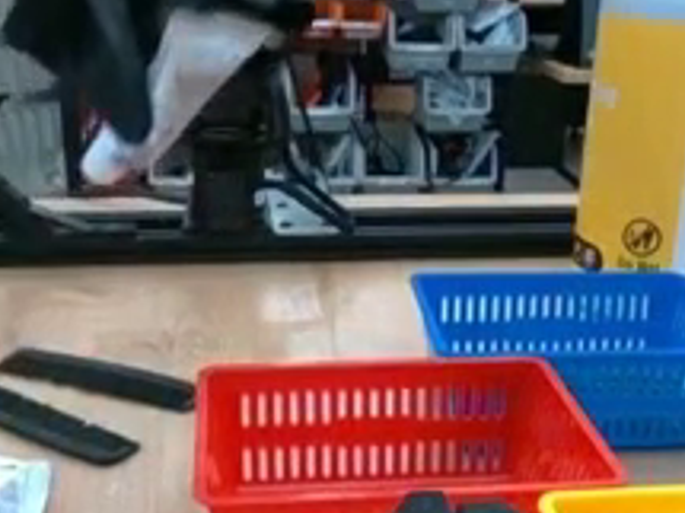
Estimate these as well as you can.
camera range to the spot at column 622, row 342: 58.4 cm.
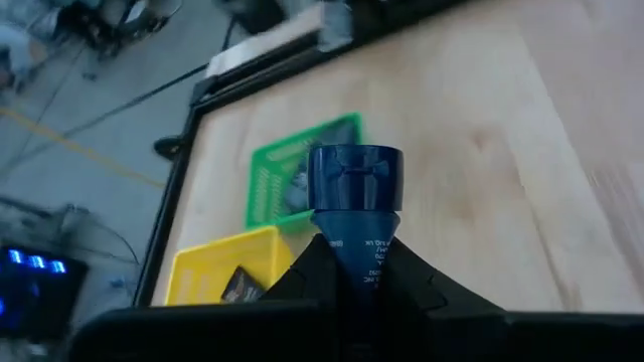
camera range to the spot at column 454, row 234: 30.1 cm.
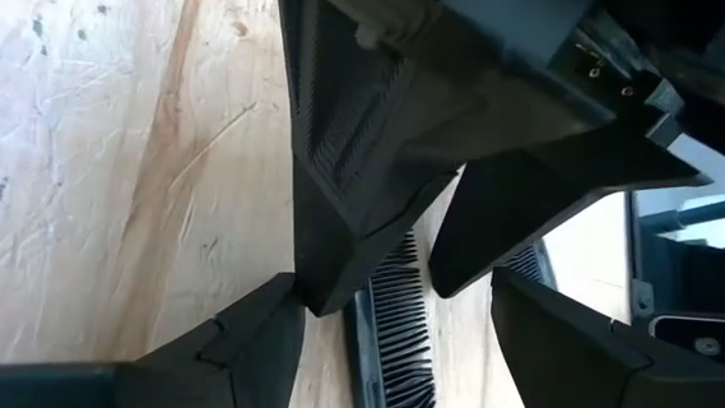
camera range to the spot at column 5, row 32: 8.2 cm.
